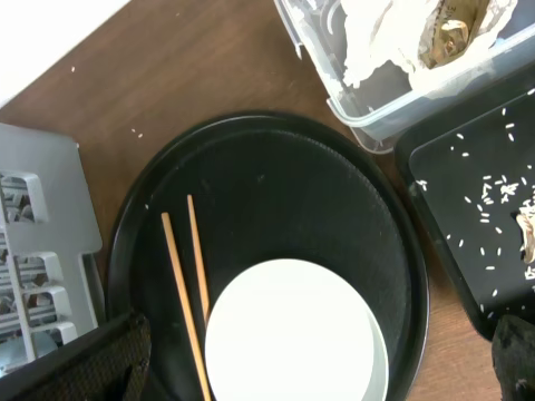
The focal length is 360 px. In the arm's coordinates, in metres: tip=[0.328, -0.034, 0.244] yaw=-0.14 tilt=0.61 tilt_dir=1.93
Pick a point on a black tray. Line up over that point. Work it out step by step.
Black tray: pixel (295, 199)
Going straight down, the gripper lands at: (406, 263)
Error right in the image ≈ -0.108 m
Error up in the image ≈ 0.060 m
Image right, in the arm's axes = (cos(yaw), sin(yaw)) = (cos(-0.14), sin(-0.14)) = (0.990, -0.140)
Image up, in the arm's axes = (-sin(yaw), cos(yaw)) = (0.140, 0.990)
Move = error right * image right + error up * image up = -0.108 * (0.990, -0.140) + 0.060 * (0.140, 0.990) = (-0.099, 0.075) m
New position = tip + move = (0.328, -0.034) + (-0.099, 0.075) = (0.229, 0.041) m
Distance to move = sqrt((-0.099)^2 + 0.075^2) = 0.124 m
Already lined up (within 0.02 m)? 0.124 >= 0.02, so no
